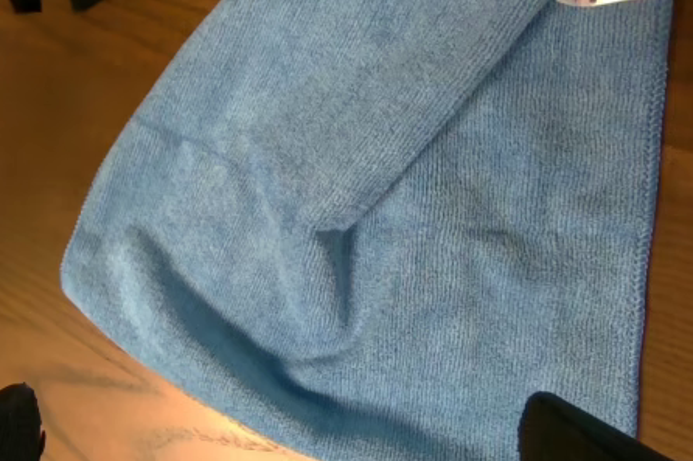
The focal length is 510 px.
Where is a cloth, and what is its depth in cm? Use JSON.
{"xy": [358, 253], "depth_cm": 24.9}
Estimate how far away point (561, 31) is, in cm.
21.3
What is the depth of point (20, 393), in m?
0.093
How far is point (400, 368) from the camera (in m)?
0.244
